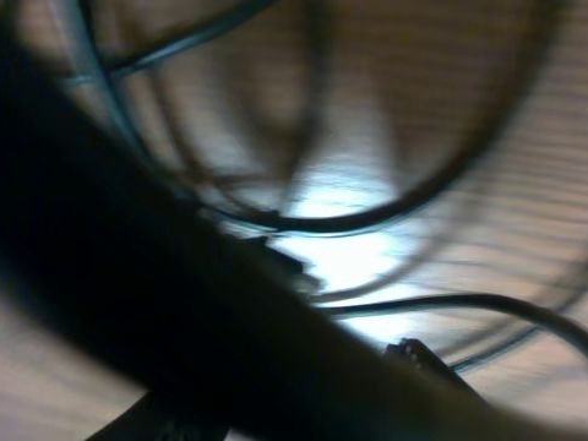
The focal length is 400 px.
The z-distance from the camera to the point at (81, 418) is 0.191m.
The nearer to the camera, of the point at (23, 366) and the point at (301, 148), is the point at (301, 148).
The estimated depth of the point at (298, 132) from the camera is 0.123m.
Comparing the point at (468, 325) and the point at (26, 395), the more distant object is the point at (26, 395).
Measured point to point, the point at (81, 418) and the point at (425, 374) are 0.183m apart.
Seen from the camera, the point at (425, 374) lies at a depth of 0.074m.
